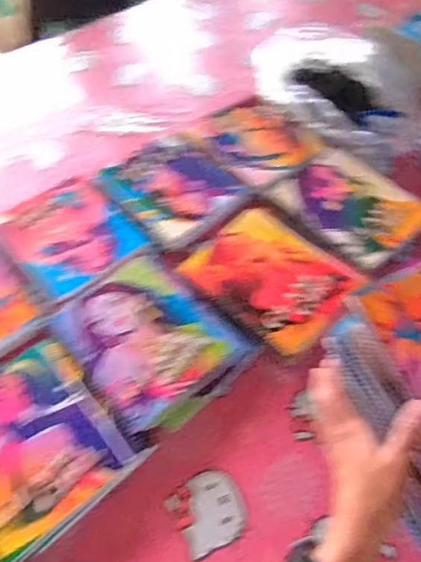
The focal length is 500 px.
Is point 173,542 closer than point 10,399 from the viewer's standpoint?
Yes

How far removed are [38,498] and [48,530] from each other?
3.3cm

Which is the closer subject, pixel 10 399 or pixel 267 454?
pixel 267 454

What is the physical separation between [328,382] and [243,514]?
0.648 ft

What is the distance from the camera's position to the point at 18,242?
74.9cm

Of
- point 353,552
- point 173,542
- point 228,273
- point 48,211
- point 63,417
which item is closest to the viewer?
point 353,552

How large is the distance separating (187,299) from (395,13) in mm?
963

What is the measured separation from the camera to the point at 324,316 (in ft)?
2.044

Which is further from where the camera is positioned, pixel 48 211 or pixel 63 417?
pixel 48 211

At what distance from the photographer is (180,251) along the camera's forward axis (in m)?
0.718

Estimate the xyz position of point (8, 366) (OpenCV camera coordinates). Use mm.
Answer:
(-240, 103, 645)

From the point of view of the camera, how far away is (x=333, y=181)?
765 mm

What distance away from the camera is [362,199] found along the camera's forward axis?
2.369 feet

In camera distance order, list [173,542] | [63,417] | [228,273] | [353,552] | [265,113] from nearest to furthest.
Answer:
[353,552], [173,542], [63,417], [228,273], [265,113]

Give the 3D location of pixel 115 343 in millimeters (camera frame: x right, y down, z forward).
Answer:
(-113, 77, 635)

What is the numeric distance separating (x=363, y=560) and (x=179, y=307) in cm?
38.9

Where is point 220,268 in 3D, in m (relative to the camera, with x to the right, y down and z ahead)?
(0.016, -0.018, 0.693)

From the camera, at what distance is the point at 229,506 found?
1.750 feet

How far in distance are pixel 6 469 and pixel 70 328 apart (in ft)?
0.573

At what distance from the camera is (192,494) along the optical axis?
54.6 cm

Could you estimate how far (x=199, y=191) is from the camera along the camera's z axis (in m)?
0.774

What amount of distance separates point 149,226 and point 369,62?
50.6cm

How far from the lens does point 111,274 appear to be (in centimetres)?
70.8
